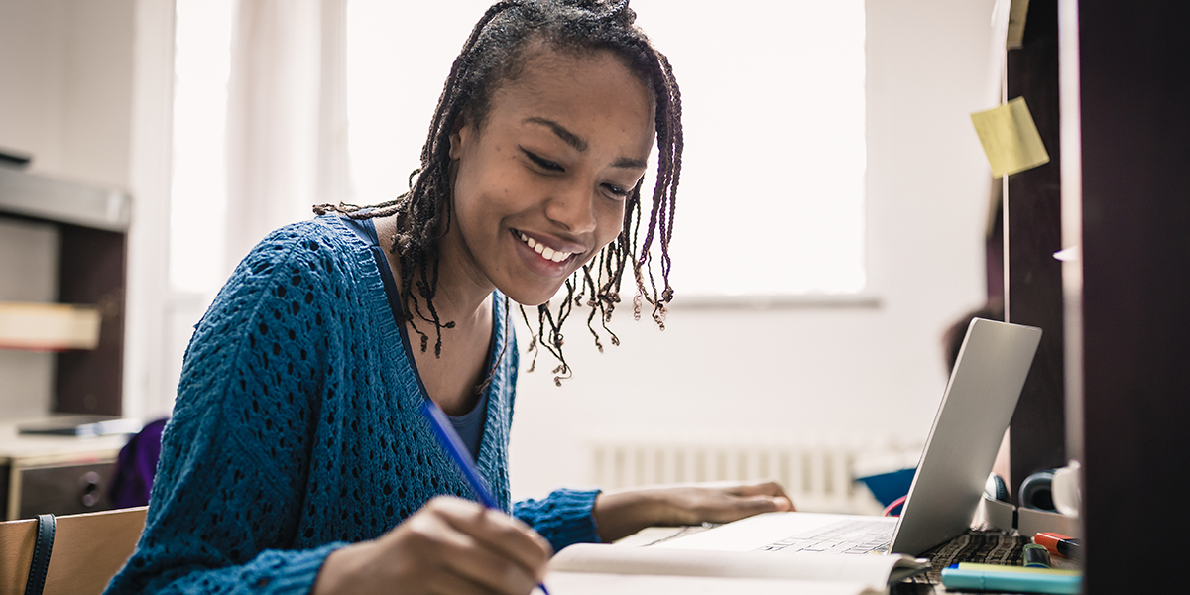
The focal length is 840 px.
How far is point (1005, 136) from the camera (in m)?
0.91
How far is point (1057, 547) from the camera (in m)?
0.79
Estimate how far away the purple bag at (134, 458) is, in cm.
165.1
